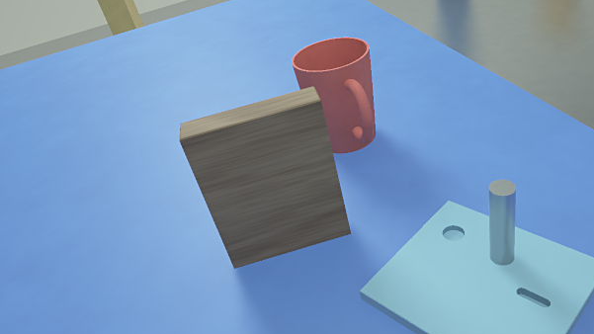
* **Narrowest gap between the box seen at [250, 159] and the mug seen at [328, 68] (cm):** 6.3
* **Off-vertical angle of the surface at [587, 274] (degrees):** 90
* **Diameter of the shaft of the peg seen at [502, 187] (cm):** 1.5
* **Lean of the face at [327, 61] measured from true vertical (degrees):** 4
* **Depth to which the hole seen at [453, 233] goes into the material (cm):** 0.5
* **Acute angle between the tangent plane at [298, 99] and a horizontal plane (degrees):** 0
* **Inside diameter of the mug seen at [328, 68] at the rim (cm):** 6.7
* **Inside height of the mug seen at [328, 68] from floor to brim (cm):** 8.3
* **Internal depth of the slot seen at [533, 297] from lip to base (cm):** 0.6
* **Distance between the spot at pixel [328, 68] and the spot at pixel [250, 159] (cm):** 19.1
